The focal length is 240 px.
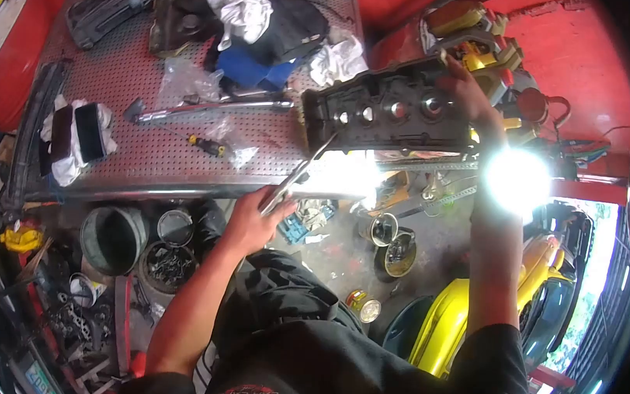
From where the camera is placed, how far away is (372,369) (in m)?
0.22

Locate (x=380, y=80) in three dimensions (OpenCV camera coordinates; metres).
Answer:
(0.138, -0.233, 0.430)

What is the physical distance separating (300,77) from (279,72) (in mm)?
97

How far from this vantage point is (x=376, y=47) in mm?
819

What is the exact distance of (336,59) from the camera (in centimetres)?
64.7

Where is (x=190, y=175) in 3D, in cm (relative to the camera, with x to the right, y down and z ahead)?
(-31.6, -5.8, 55.3)

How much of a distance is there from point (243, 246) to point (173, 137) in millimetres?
421

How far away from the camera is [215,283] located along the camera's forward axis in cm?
29.7

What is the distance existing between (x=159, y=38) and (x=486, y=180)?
822 mm

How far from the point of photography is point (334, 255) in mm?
1454

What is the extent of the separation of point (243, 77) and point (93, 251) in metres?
0.97

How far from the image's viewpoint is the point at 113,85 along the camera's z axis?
0.44 metres

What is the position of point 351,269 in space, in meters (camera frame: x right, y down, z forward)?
(0.253, 0.476, 1.525)

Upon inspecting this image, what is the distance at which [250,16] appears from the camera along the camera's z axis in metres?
0.43

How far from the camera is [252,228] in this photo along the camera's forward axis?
0.32 meters

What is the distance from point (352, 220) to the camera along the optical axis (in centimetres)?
146.5
